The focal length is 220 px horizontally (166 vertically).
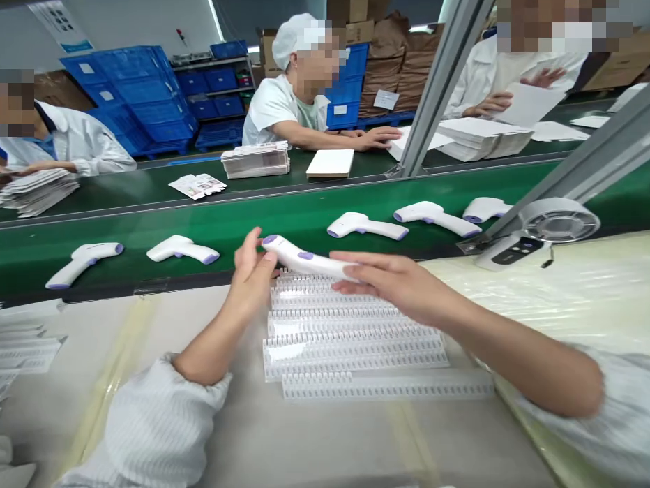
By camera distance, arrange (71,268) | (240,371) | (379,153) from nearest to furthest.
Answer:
1. (240,371)
2. (71,268)
3. (379,153)

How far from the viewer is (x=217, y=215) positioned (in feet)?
1.774

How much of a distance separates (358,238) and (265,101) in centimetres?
76.7

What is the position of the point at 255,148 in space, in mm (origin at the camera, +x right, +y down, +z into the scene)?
(-211, -382, 622)

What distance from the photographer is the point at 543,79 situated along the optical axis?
82.0 centimetres

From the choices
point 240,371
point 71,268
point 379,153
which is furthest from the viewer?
point 379,153

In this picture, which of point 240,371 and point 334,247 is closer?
point 240,371

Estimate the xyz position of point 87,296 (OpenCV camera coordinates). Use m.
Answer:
(-0.450, 0.132, 0.351)

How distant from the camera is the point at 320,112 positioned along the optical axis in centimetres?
95.8

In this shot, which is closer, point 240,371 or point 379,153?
point 240,371

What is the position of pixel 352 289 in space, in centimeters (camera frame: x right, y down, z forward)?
(3.2, 7.4, 28.1)

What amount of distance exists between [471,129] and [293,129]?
1.751ft

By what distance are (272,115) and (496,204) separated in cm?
78.3

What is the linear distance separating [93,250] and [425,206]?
743 mm

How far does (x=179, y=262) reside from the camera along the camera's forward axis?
1.405 ft

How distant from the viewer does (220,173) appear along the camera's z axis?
68.8 centimetres

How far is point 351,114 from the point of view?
2.523 meters

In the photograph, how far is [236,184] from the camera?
636mm

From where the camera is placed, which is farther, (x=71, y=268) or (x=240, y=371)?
(x=71, y=268)

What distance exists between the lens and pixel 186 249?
42.0 centimetres

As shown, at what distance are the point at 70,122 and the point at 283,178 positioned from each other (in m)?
0.909

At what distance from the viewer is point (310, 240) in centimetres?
54.6

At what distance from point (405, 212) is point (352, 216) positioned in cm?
11.3
